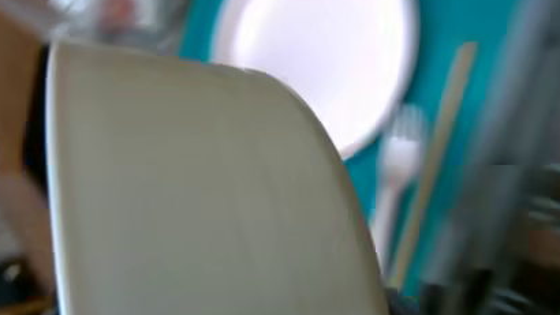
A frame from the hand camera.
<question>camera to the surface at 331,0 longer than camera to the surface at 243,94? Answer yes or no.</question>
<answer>yes</answer>
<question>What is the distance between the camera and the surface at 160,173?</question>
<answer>6.2 cm</answer>
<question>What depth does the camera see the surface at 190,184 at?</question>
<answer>6.4 cm</answer>
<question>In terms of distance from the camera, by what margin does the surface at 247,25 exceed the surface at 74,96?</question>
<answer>31.4 cm</answer>
